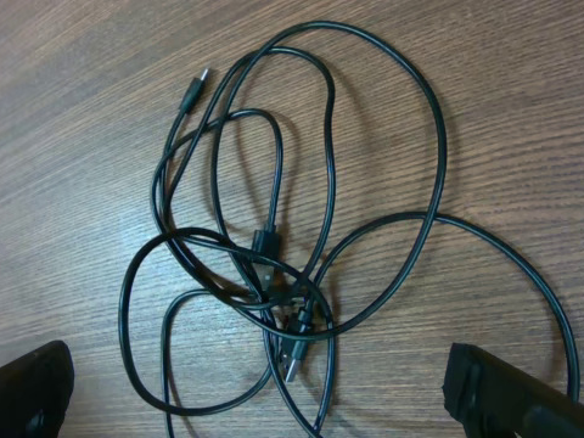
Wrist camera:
Need the farther of pixel x=413, y=223 and pixel x=264, y=50 from the camera. Answer in JSON. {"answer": "pixel x=264, y=50"}
Where along the depth axis is pixel x=473, y=333, counting from the camera in cm? Answer in JSON. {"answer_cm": 16.4}
What's the range from the camera to pixel x=354, y=83 in cm? Answer in JSON. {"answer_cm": 19.5}
How far away does pixel x=372, y=196 sit from the point where this was shot in cm? Answer in JSON. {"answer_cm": 18.6}
Estimate the true distance between pixel x=372, y=196 and pixel x=473, y=333. Use cm. Answer in JSON. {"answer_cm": 7.1}
